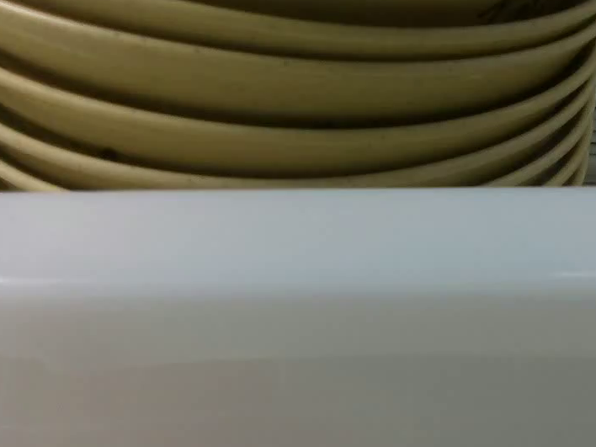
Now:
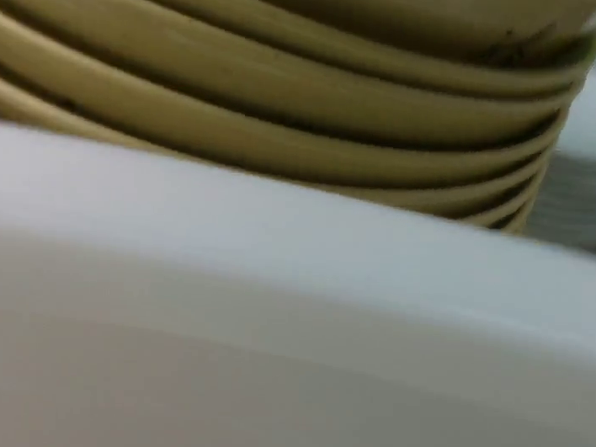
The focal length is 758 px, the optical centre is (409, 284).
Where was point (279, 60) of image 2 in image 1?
[287, 65]
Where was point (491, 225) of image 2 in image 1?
[548, 169]
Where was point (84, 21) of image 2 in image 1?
[104, 78]
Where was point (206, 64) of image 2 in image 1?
[222, 87]
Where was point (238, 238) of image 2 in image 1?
[279, 248]
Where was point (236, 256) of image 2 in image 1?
[280, 266]
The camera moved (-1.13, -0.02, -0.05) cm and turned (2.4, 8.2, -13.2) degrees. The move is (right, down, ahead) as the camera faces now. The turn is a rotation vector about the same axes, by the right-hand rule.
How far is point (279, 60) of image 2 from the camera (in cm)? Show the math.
Match in image 1: (287, 65)
Lens distortion: small
Without the rotation = (287, 65) rotated by (-2.4, -8.2, 13.2) degrees = (227, 58)
Disparity in x = 227 - 279 = -52 px
Pixels from centre = 227 - 409 = -182 px
Depth = (focal length * move right - pixels from centre * move ahead) / disparity = (758 * (-1.13) - (-182) * (-0.05)) / (-52) = (-856.54 - 9.1) / (-52) = -865.64 / (-52) = 16.6 cm
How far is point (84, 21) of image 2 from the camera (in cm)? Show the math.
Match in image 1: (104, 78)
Lens distortion: small
Without the rotation = (104, 78) rotated by (-2.4, -8.2, 13.2) degrees = (32, 19)
Disparity in x = 32 - 84 = -52 px
Pixels from centre = 32 - 409 = -377 px
Depth = (focal length * move right - pixels from centre * move ahead) / disparity = (758 * (-1.13) - (-377) * (-0.05)) / (-52) = (-856.54 - 18.85) / (-52) = -875.39 / (-52) = 16.8 cm
